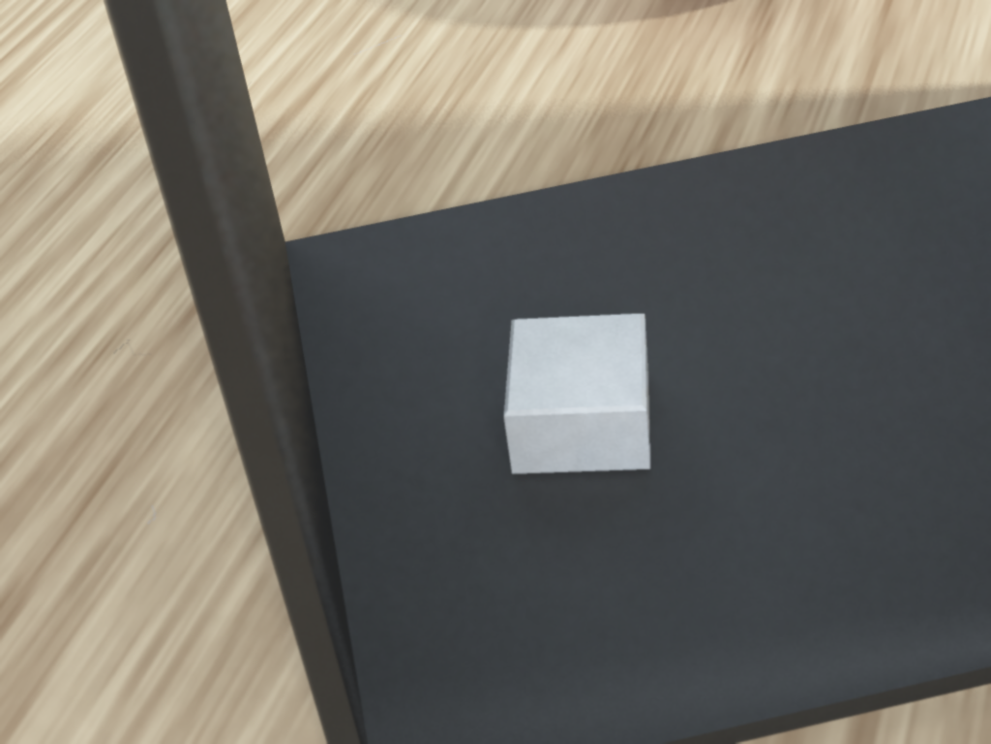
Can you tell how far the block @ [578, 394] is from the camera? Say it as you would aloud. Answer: Thirty-two centimetres.
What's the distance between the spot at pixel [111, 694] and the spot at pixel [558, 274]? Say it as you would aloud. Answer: Fourteen centimetres.
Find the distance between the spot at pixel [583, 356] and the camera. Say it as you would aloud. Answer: Thirty-three centimetres.
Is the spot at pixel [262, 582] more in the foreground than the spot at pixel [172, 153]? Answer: No.
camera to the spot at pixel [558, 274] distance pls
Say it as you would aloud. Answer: Thirty-eight centimetres.
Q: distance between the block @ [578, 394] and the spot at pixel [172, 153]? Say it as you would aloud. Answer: Fifteen centimetres.
